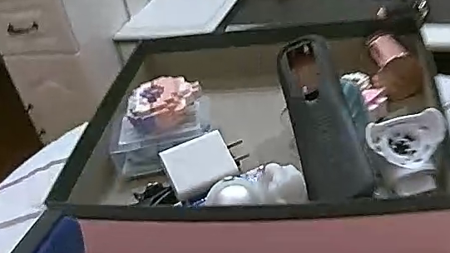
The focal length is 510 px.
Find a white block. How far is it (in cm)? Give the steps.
Position in the image: (199, 164)
Edge pixels: (168, 179), (229, 152)
Apparent size = √((229 - 168)² + (179 - 152)²) = 67 px
Physical size ≈ 5.0 cm
Distance = focal length · physical size / apparent size = 510 · 5.0 / 67 = 38.1 cm
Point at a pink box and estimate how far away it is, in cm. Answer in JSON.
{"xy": [271, 244], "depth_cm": 31.3}
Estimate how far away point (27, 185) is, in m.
0.425
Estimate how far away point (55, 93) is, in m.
1.314
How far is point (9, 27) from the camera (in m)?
1.210
